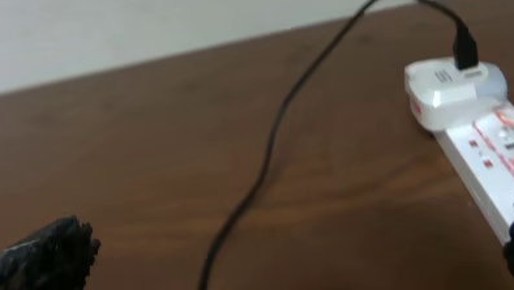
* **tool tip to the white adapter @ 509,166 along axis:** 0.17 m
* **sideways alignment to the white adapter @ 509,166:** Right by 0.15 m
